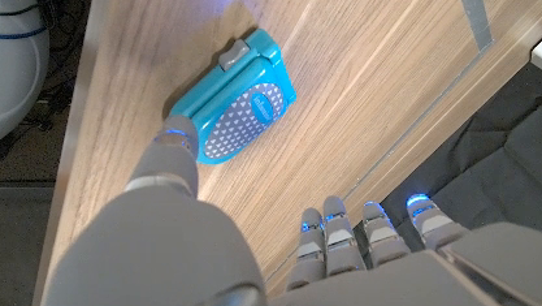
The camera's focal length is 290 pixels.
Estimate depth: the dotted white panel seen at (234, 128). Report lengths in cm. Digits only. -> 18.4
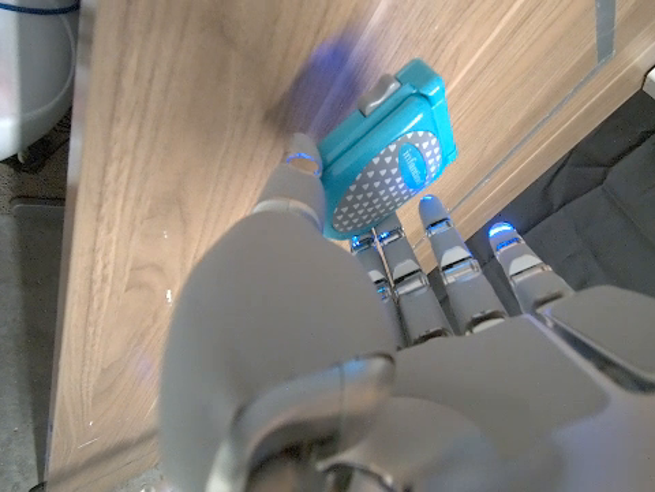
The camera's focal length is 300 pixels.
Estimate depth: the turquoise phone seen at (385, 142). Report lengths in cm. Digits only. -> 11.9
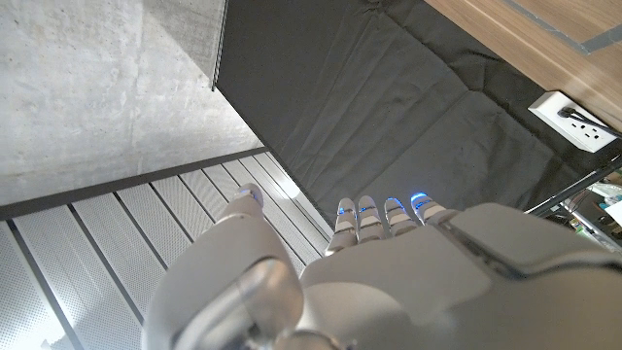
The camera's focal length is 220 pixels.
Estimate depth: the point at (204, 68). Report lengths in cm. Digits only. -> 134.1
